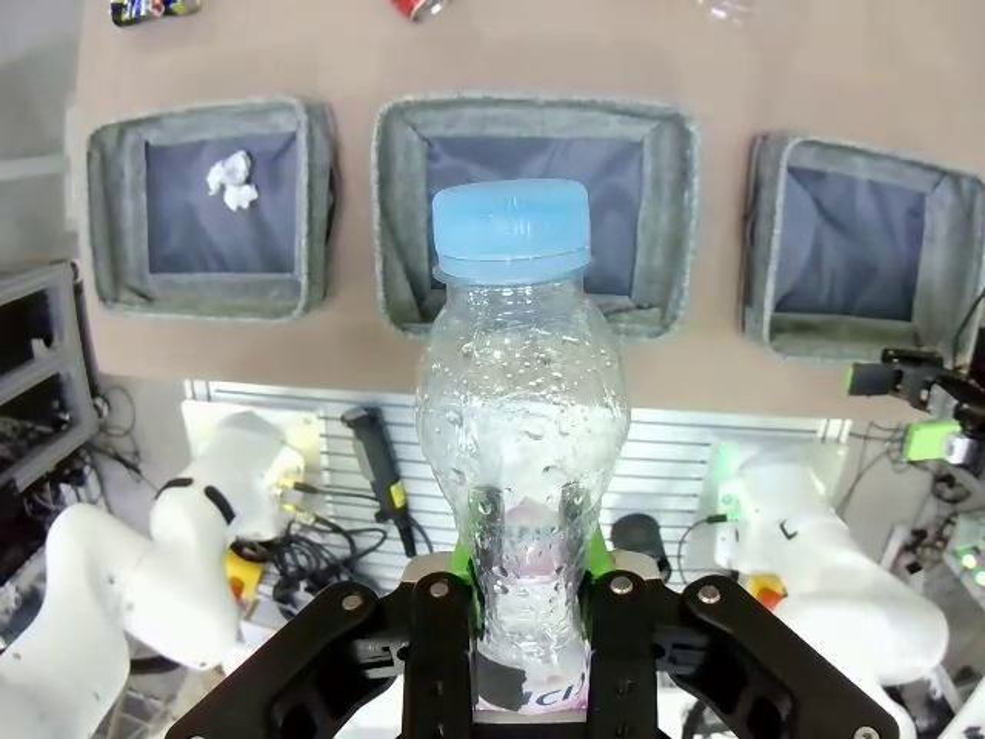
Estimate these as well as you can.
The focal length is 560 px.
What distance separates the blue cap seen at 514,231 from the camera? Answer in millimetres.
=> Approx. 95 mm.
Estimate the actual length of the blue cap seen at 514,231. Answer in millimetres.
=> Approx. 29 mm.
